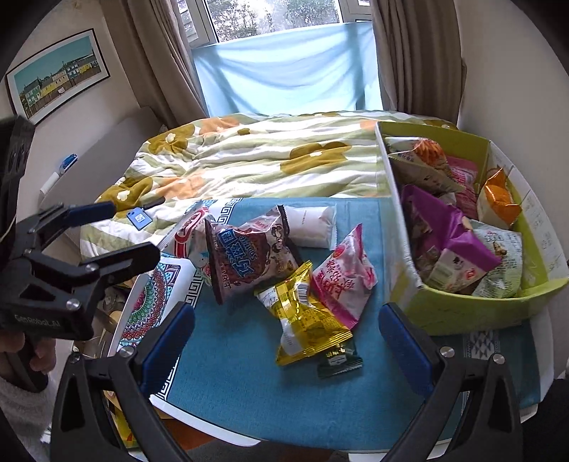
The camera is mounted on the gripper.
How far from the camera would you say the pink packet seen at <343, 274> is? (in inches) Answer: Roughly 9.6 inches.
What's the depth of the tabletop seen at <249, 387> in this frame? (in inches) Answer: Roughly 8.4 inches.
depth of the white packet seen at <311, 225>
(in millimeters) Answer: Roughly 315 millimeters.
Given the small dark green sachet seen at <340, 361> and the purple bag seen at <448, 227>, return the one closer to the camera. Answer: The purple bag.
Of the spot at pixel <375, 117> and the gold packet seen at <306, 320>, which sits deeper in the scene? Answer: The spot at pixel <375, 117>.
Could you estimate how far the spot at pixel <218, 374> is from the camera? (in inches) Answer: Roughly 9.0 inches.
